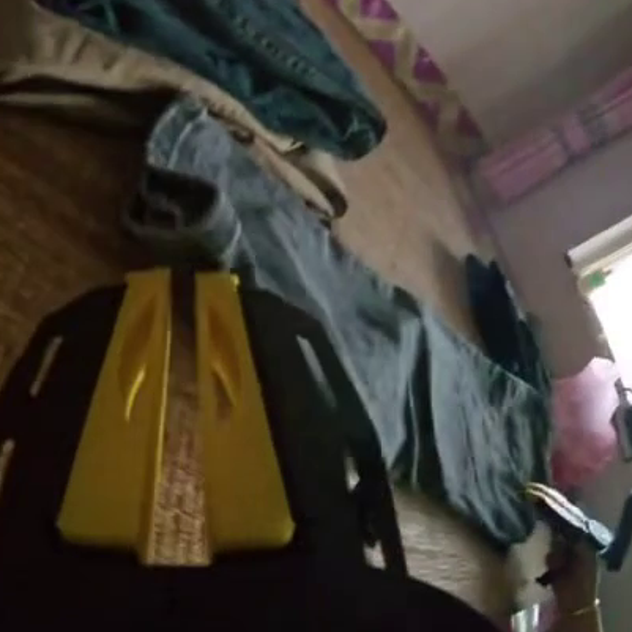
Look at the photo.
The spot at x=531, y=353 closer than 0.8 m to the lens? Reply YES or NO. NO
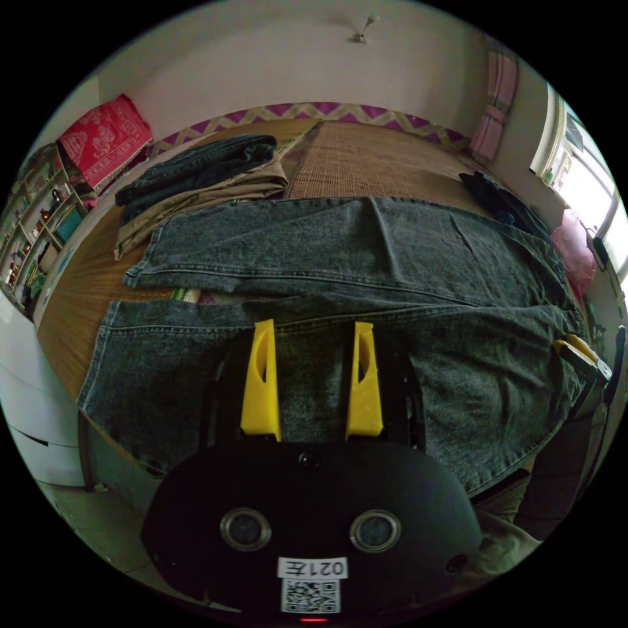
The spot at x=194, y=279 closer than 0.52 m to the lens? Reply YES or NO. YES
